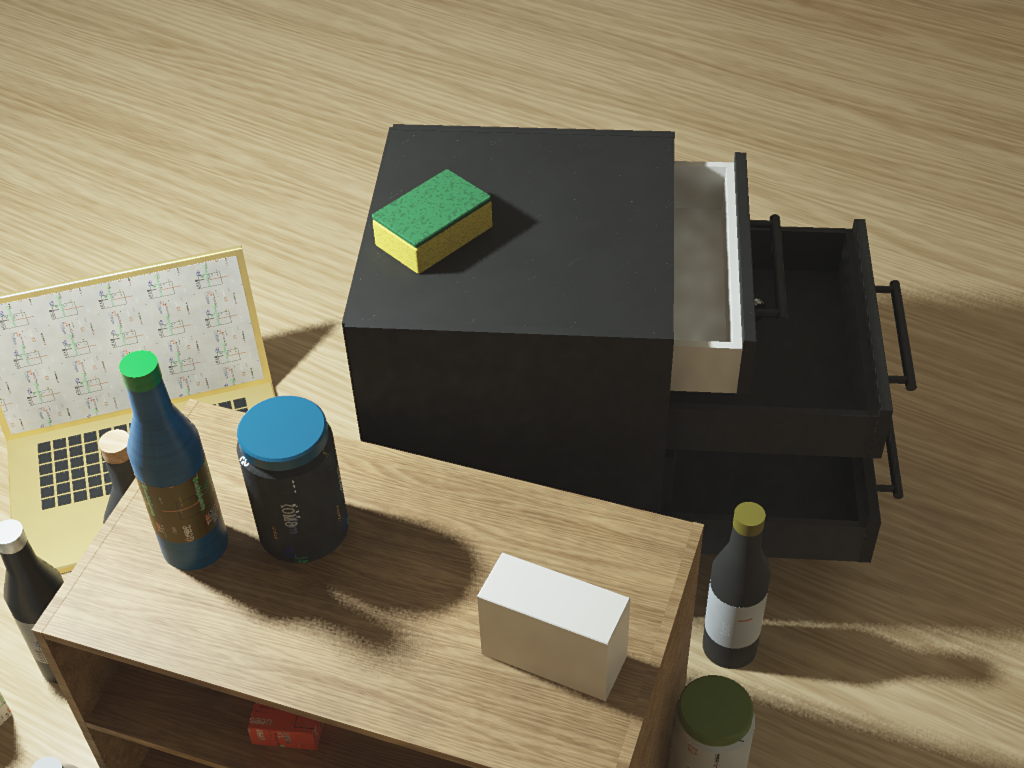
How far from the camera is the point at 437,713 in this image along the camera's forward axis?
1.12m

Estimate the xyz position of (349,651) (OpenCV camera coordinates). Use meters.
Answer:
(-0.137, 0.226, 1.167)

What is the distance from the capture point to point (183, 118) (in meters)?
2.24

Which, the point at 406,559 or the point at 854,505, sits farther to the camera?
the point at 854,505

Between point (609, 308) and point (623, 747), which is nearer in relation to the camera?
point (623, 747)

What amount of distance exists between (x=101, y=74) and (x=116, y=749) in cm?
134.4

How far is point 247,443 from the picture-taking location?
1.14 m

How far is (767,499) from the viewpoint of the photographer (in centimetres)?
153.6

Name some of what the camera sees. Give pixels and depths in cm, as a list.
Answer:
- jar [712, 725]: 129.3 cm
- bottle [171, 469]: 113.4 cm

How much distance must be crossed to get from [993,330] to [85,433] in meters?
1.19

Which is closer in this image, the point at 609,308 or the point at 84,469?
the point at 609,308

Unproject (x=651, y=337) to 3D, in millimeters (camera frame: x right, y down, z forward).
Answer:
(125, -42, 1242)

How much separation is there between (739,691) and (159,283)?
0.84 metres

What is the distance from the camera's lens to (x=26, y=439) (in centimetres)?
174.5

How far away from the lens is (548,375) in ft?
4.22

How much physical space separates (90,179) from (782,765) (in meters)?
1.37

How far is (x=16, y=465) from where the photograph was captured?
1716 mm

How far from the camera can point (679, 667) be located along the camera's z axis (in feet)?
4.36
